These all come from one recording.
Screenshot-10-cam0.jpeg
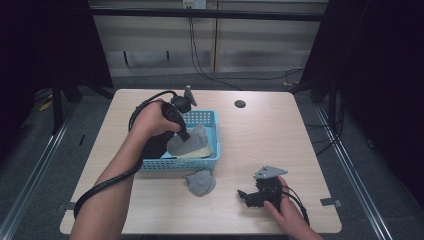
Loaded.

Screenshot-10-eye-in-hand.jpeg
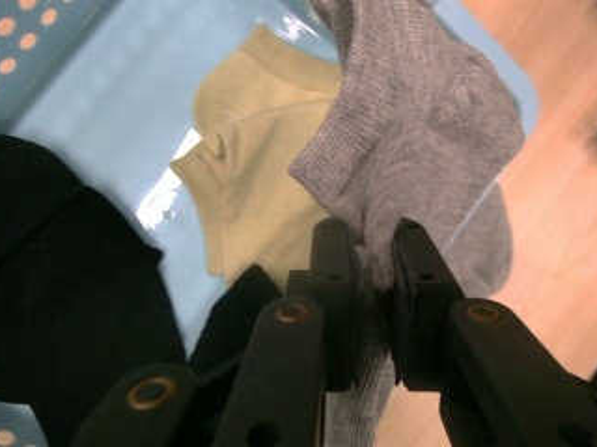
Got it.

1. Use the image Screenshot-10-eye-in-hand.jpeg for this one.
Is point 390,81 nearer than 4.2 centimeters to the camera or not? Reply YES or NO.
NO
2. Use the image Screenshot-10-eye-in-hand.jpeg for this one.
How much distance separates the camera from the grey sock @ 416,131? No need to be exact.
10 centimeters.
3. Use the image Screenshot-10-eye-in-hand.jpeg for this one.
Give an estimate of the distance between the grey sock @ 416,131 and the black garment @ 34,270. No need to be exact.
It comes to 20 centimeters.
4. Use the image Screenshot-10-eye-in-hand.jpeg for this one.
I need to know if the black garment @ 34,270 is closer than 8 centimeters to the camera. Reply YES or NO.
NO
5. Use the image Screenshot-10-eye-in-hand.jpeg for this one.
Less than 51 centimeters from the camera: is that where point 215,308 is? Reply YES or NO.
YES
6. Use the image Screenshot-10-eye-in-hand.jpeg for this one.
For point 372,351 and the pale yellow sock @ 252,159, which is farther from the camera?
The pale yellow sock @ 252,159 is deeper.
